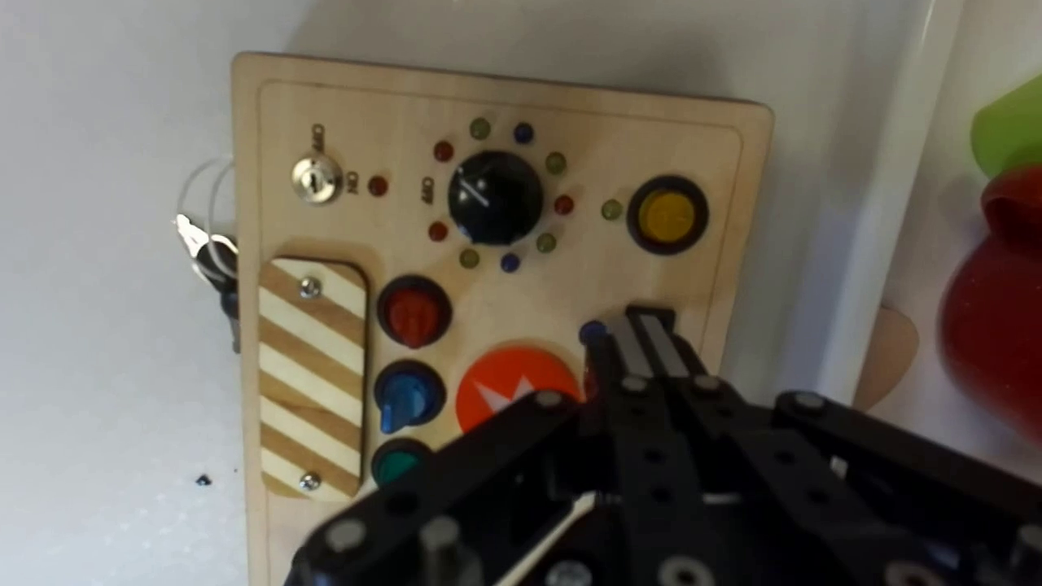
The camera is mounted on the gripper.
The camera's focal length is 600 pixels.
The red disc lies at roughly 18.6 cm from the camera.
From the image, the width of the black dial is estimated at 2.7 cm.
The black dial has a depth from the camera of 16.2 cm.
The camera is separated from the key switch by 16.9 cm.
